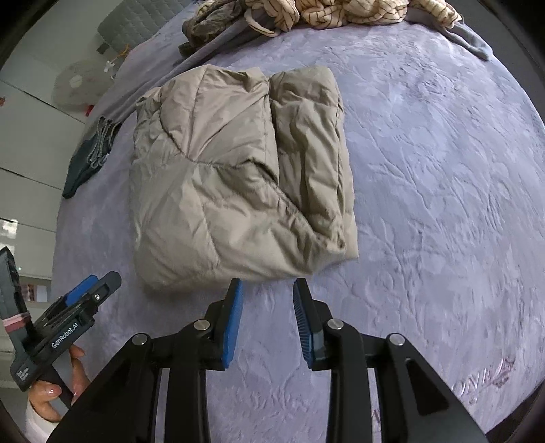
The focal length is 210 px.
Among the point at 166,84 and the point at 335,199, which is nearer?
the point at 335,199

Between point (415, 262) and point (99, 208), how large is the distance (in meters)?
0.642

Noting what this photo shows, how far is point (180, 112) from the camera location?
0.181 m

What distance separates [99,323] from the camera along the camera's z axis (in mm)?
337

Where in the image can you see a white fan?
(78, 89)

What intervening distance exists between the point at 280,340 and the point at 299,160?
0.177 metres

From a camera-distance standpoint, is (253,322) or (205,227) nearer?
(205,227)

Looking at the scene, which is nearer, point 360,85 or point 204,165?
point 204,165

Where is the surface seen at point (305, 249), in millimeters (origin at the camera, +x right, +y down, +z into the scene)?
(26, 14, 141)

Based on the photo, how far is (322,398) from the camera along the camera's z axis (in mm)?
167

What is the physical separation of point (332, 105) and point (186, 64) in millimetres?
471

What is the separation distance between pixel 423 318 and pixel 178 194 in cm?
25.8

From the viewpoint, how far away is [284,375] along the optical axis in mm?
189

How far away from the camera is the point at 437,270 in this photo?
15.5 centimetres

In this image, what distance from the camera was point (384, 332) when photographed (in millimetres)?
163

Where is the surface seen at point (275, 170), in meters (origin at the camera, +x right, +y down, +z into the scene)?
(0.006, -0.045, 0.156)

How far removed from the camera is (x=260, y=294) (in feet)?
0.724

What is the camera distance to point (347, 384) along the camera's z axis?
4.5 cm
